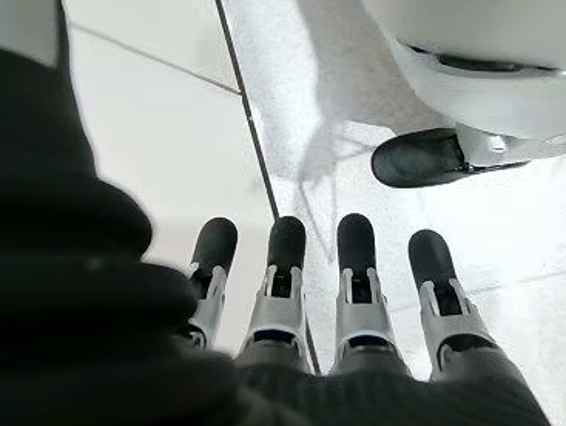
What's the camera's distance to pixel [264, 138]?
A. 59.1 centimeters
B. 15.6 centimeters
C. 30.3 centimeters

A.

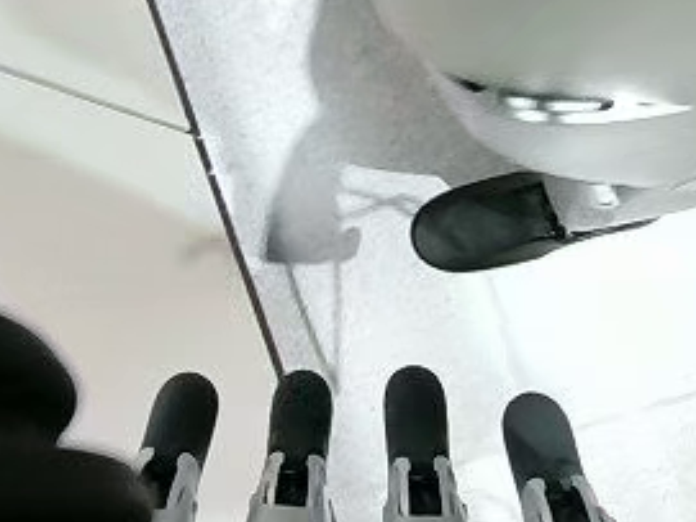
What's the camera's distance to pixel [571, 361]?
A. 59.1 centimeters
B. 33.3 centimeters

A.

